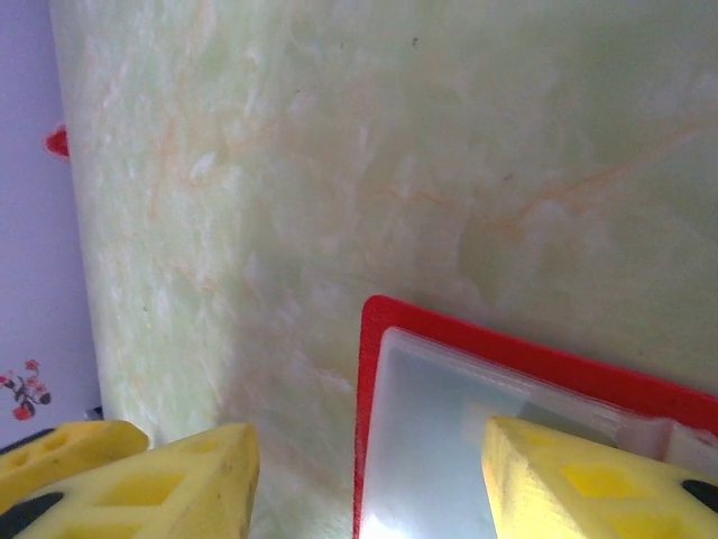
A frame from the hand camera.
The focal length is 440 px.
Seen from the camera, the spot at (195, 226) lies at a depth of 222 mm.
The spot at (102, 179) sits 341 mm from the camera.
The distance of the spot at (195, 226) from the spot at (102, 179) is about 176 mm.
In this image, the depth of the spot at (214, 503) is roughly 70 mm.
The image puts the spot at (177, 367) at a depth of 271 mm.
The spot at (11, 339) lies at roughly 482 mm from the camera.
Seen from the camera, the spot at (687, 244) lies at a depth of 75 mm.
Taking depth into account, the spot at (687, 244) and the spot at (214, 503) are 90 mm apart.
